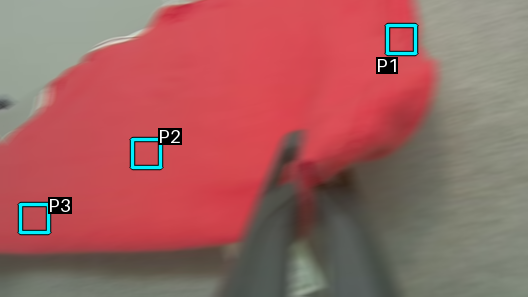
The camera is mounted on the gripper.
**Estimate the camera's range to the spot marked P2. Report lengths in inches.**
8.4 inches

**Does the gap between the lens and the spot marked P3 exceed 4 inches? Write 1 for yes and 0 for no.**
1

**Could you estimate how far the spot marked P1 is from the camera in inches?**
6.4 inches

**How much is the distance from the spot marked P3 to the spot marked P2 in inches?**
3.0 inches

